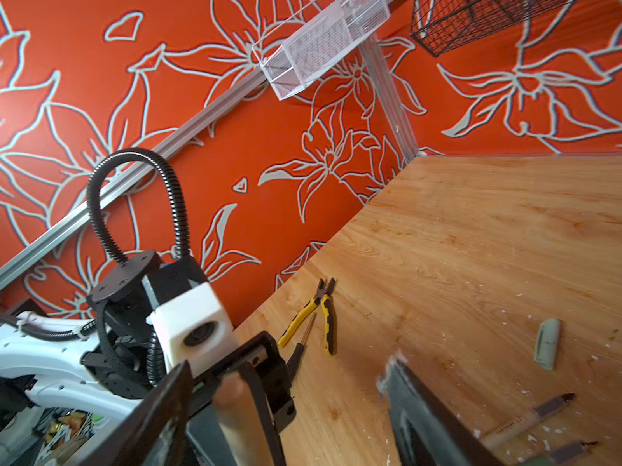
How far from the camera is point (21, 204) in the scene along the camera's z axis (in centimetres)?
46.2

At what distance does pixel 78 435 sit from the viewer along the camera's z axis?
62.7 cm

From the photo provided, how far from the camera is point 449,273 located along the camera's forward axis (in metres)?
0.47

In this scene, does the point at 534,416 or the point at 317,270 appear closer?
the point at 534,416

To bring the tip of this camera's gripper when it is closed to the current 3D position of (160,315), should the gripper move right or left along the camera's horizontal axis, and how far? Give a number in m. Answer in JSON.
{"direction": "left", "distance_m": 0.067}

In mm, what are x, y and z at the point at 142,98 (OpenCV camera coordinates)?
(-355, -266, 513)

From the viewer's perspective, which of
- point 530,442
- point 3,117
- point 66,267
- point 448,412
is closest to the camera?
point 448,412

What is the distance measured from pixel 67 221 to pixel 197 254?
0.859ft

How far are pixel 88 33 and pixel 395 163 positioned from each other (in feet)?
2.66

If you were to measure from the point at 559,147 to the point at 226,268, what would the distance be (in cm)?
75.9

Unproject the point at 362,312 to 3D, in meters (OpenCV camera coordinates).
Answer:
(0.093, 0.139, 0.503)

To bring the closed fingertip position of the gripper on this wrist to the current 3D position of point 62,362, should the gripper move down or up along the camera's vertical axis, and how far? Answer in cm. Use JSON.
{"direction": "down", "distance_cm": 8.2}

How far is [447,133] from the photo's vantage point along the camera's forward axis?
722mm

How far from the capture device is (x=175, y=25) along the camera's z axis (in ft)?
1.68

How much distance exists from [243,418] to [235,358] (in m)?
0.04

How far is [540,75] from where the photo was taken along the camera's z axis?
0.50 metres

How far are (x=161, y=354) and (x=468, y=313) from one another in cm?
40.4

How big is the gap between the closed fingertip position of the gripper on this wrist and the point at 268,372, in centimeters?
12.3

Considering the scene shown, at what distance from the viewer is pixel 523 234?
1.480 feet

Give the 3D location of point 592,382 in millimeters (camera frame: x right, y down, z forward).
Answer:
(282, 141, 293)

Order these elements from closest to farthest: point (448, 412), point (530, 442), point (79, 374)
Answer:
point (448, 412) → point (79, 374) → point (530, 442)

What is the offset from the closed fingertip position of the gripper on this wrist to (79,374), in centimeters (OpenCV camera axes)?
(-23.2, 9.0, 16.0)

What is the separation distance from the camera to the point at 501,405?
314 millimetres

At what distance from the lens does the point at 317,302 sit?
569 millimetres

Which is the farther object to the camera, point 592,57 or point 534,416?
point 592,57

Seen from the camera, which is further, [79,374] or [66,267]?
[66,267]

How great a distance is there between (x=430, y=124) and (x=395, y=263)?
0.42 metres
